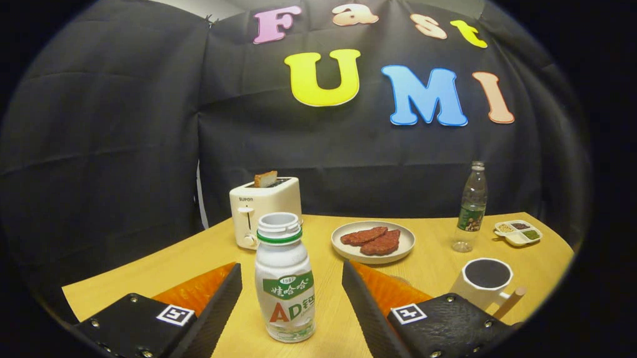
Question: How much distance separates the camera from the spot at (x=368, y=188)?
Answer: Approx. 732 millimetres

Question: Can you tell me whether the wooden table at (x=440, y=265) or the small white bottle at (x=285, y=280) is closer to the camera?
Answer: The small white bottle

Question: Judging by depth only, is the spot at (x=348, y=237) nearer to the viewer than the spot at (x=383, y=198)?
Answer: Yes

Question: How long would a straight line from the wooden table at (x=440, y=265) to the white toaster at (x=264, y=208) be?
Answer: Approx. 395 millimetres

Question: Can you tell how far the white toaster at (x=264, y=208) is from the camera?
Answer: Approx. 419 millimetres

Question: What's the depth to the spot at (x=297, y=55)?
Answer: Approx. 722 millimetres

Question: For this image, is the camera closer to the spot at (x=196, y=122) or not, when compared with the spot at (x=363, y=73)?
Answer: No

Question: Quick one: depth of the spot at (x=280, y=115)?
Answer: Approx. 762 millimetres

